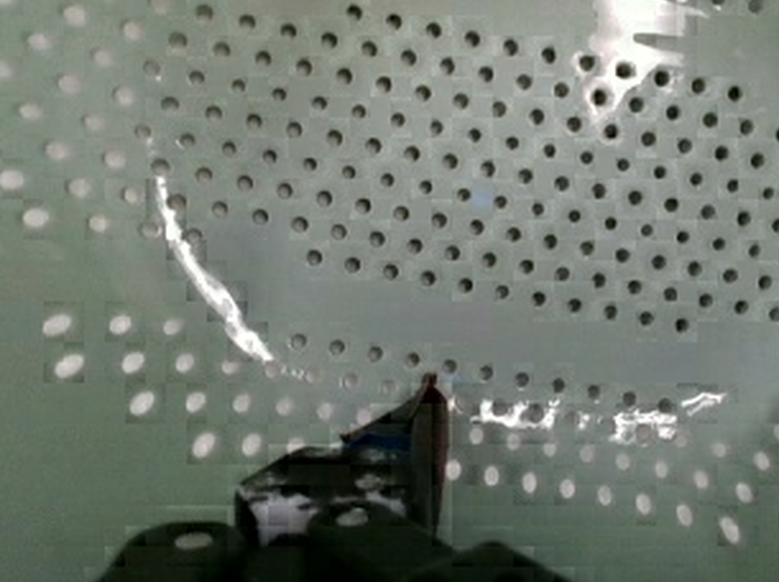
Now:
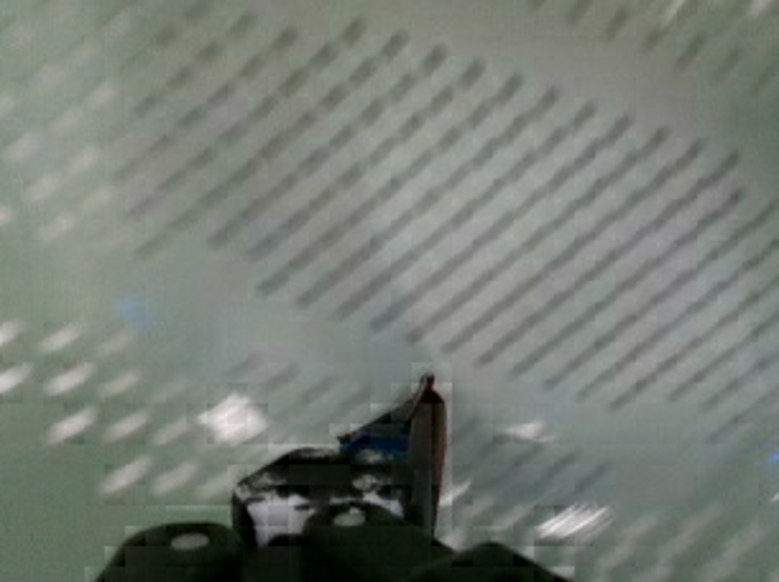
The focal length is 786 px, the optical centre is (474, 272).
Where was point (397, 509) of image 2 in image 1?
on the gripper
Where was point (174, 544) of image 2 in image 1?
on the gripper
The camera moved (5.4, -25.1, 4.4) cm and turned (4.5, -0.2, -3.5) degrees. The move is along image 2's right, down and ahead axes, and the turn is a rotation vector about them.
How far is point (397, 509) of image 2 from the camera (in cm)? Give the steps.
Match in image 1: it moves with the camera, so can't triangulate
Depth by eye ≈ 10.7 cm
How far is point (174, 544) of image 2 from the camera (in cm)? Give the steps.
Match in image 1: it moves with the camera, so can't triangulate
Depth by eye ≈ 9.6 cm
